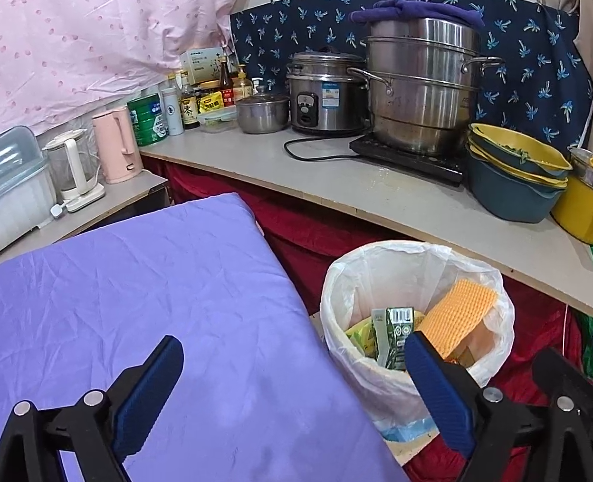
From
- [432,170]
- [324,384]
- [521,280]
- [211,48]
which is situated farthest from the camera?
[211,48]

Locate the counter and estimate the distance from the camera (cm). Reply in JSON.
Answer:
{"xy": [385, 195], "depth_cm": 52.6}

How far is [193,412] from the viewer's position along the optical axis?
24.4 cm

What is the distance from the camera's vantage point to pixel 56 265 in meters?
0.43

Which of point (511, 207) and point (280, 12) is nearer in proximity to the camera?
point (511, 207)

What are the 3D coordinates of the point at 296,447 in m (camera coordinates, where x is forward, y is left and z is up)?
(0.220, -0.001, -0.189)

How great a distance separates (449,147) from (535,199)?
0.785 feet

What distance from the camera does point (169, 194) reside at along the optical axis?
83.5 cm

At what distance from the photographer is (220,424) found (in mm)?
235

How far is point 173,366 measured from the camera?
0.10 metres

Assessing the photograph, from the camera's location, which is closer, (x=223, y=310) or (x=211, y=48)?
(x=223, y=310)

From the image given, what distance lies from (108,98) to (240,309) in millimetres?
997

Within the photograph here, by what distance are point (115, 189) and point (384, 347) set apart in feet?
2.81

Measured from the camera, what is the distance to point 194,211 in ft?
1.87

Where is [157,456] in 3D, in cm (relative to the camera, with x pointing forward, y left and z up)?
(19.8, 13.2, -20.4)

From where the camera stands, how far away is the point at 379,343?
1.178 feet

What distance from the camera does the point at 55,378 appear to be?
0.25 metres

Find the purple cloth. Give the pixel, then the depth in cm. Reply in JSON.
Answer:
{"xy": [124, 304], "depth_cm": 36.0}

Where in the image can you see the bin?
(338, 290)

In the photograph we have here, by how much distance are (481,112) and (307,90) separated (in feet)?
1.86

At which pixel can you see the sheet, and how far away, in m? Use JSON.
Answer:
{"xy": [461, 309], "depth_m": 0.312}
